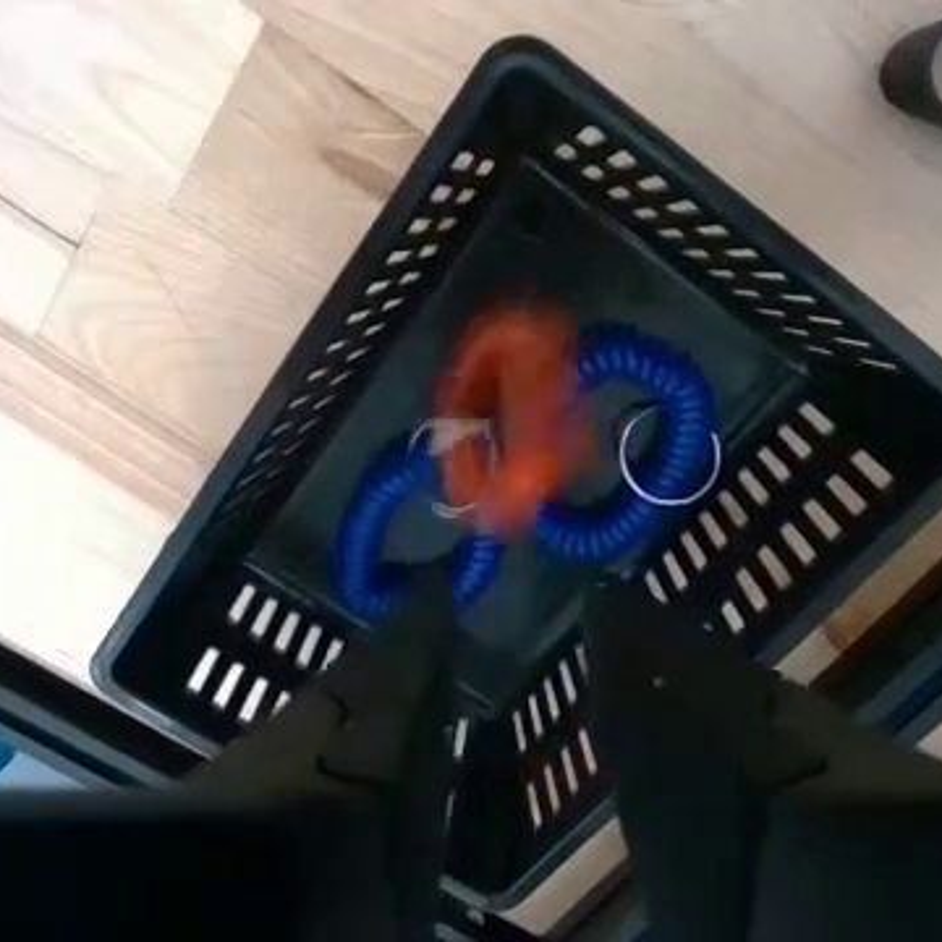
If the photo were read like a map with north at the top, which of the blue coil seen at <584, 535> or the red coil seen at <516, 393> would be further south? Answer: The blue coil.
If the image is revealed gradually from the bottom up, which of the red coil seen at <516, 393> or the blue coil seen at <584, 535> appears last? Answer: The red coil.
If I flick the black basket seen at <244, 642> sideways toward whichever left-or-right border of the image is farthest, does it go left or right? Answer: Right.
